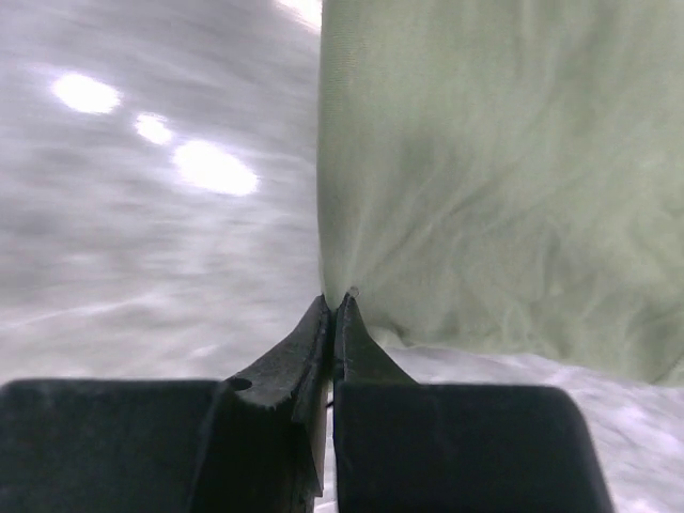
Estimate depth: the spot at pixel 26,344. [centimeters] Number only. 19.5
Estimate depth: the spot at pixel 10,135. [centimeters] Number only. 16.2
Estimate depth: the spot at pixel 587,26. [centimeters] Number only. 15.4
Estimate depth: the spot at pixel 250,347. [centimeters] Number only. 19.8
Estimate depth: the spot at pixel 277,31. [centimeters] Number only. 15.1
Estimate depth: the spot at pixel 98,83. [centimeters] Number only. 15.6
